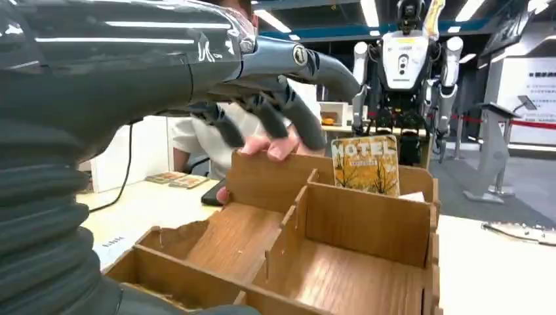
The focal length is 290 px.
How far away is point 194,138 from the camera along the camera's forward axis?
1.03 m

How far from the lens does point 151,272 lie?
8.09 inches

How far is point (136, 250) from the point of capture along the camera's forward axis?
207mm
